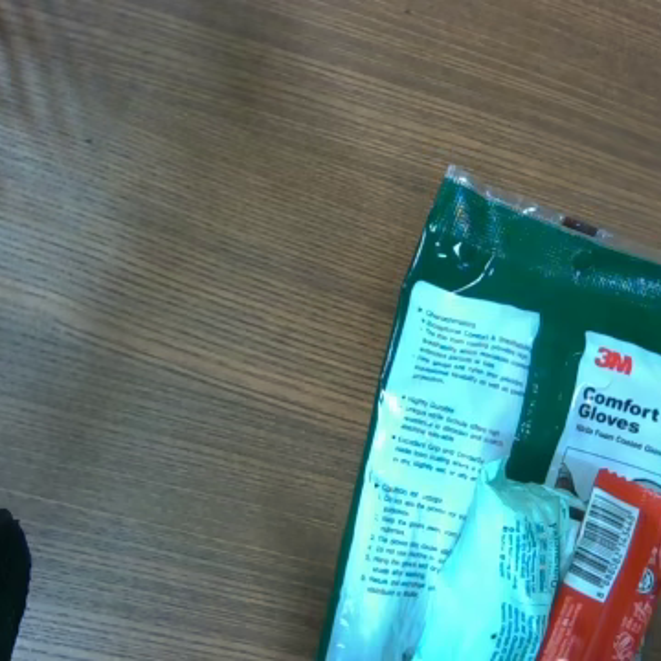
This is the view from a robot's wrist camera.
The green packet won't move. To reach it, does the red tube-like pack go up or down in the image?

up

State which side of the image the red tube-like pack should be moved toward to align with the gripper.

left

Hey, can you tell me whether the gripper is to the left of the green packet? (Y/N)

Y

